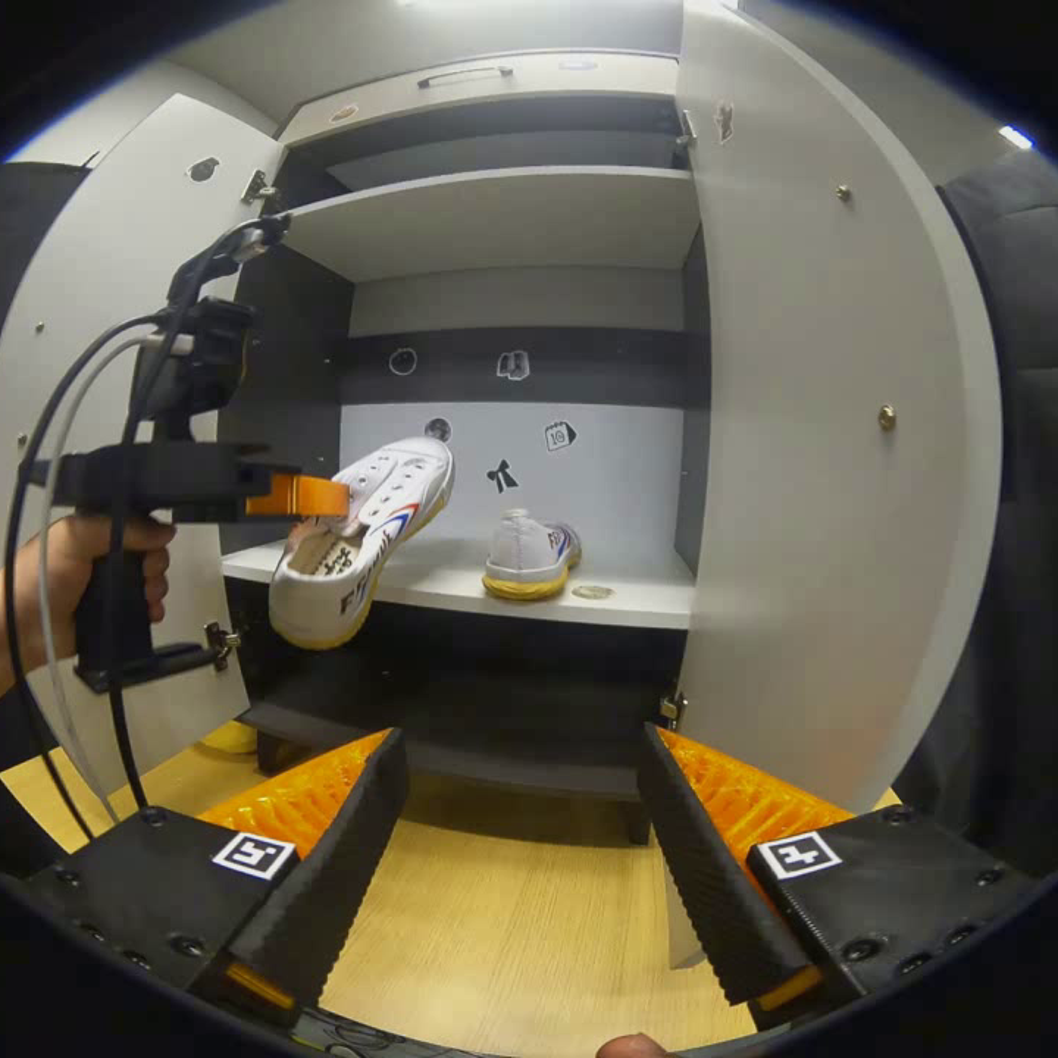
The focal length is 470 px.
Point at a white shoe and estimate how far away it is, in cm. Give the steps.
Pixel: (532, 560)
Edges: (490, 546), (568, 572)
Apparent span = sqrt((568 - 490)^2 + (572 - 546)^2) = 82 px
Physical span: about 6.6 cm
Depth = focal length * physical span / apparent span = 470 * 6.6 / 82 = 37.8 cm
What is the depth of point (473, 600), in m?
0.393
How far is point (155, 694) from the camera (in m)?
0.338
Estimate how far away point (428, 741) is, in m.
0.476
